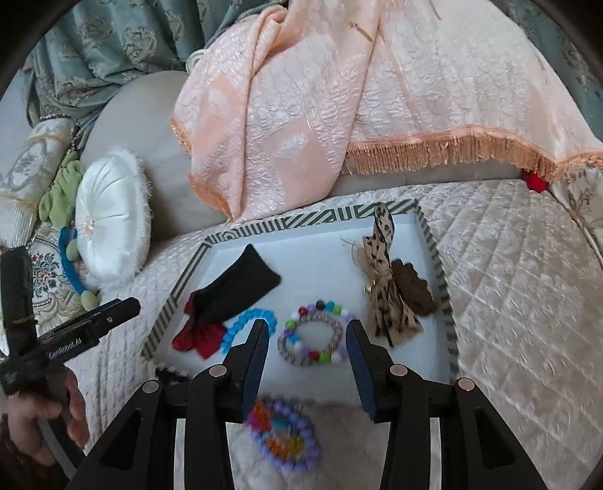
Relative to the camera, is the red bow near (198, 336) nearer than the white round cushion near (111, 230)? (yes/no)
yes

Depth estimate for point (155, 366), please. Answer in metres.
around 0.252 metres

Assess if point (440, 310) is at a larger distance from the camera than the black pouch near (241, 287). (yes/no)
no

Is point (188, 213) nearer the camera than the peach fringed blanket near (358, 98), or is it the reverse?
the peach fringed blanket near (358, 98)

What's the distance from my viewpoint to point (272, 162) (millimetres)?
around 370 millimetres

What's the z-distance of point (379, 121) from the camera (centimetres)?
around 27.1 centimetres

